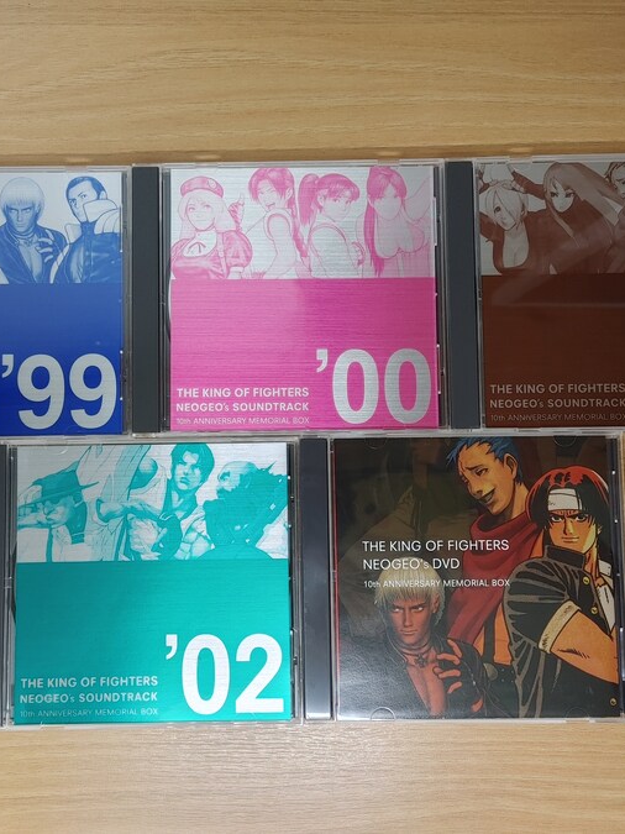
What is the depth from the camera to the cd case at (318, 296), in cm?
37.9
